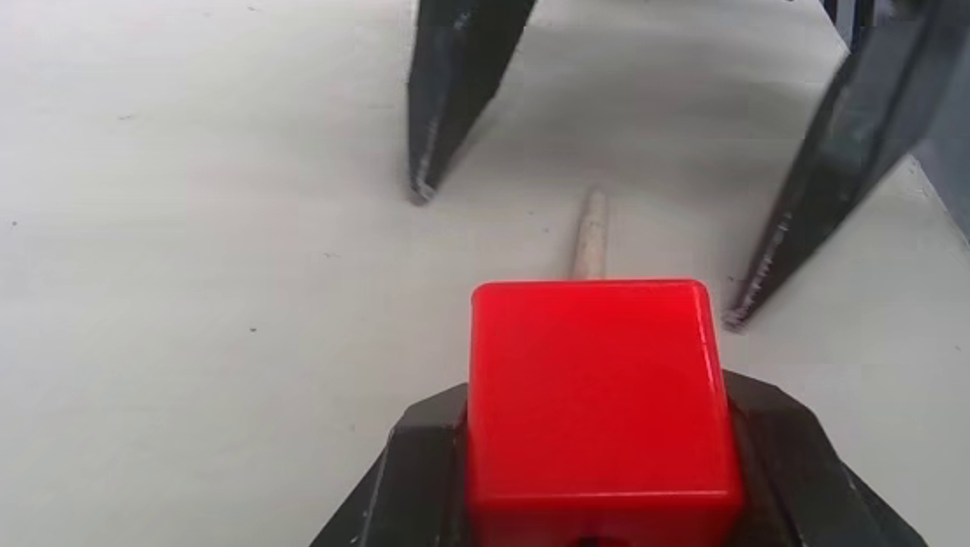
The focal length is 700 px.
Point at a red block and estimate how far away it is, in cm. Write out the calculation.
Pixel: (603, 424)
Endpoints: (468, 436), (731, 436)
Apparent size = 731 - 468 = 263 px
True size ≈ 2.9 cm
Depth = focal length × true size / apparent size = 700 × 2.9 / 263 = 7.7 cm
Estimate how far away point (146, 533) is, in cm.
9.6
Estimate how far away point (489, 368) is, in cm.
8.1
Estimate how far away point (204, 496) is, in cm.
10.0
